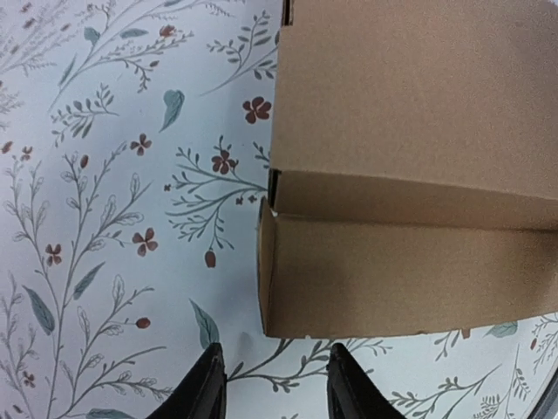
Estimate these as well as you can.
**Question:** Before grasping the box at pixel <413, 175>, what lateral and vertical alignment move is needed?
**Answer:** Move 1.7 in to the right and 2.3 in up.

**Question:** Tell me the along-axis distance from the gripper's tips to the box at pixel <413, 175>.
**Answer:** 0.9 in forward.

